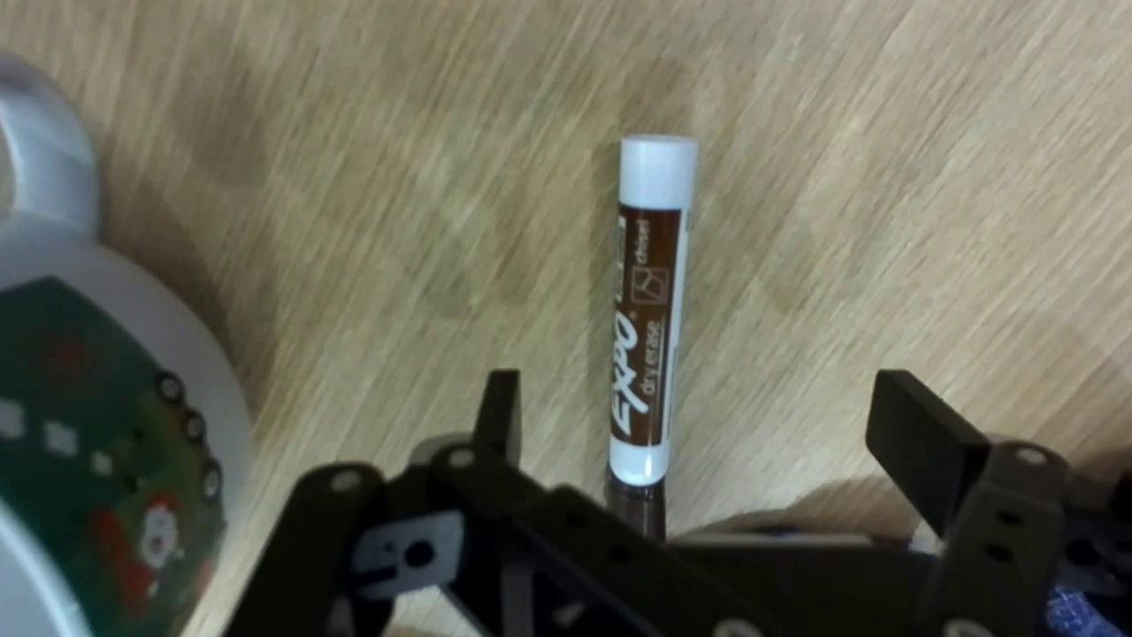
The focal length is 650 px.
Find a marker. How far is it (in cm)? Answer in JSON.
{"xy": [658, 156], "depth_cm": 14.0}
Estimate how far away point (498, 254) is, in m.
0.158
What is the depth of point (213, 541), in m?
0.134
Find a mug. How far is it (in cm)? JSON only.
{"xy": [124, 410], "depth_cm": 11.4}
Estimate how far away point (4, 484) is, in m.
0.091
